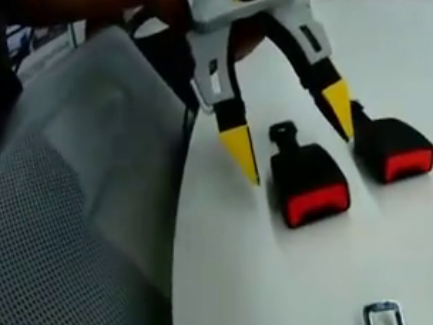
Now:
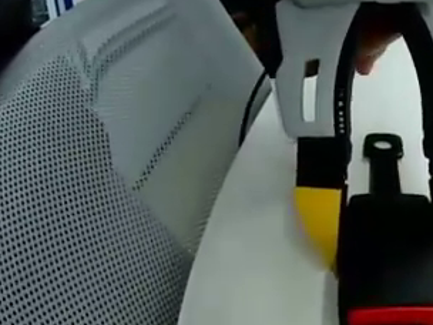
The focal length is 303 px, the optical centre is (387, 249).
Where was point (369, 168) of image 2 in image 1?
[276, 142]
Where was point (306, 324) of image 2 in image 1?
[257, 231]
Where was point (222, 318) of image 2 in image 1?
[201, 249]
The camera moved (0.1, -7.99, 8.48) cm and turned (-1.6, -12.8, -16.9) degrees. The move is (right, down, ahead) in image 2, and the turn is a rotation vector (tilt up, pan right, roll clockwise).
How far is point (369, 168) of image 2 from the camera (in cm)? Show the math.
Same point in image 1: (276, 142)
Lens distortion: too large to triangulate
Estimated depth ≈ 20.9 cm
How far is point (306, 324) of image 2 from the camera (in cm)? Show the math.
Same point in image 1: (257, 231)
Lens distortion: too large to triangulate
Estimated depth ≈ 15.0 cm
